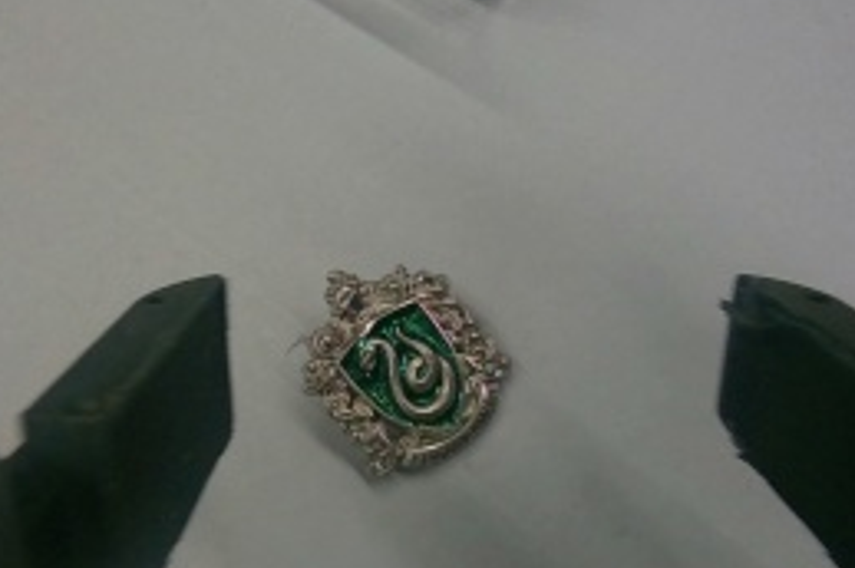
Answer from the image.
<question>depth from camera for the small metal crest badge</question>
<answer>130 mm.</answer>
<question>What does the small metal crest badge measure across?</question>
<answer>39 mm.</answer>
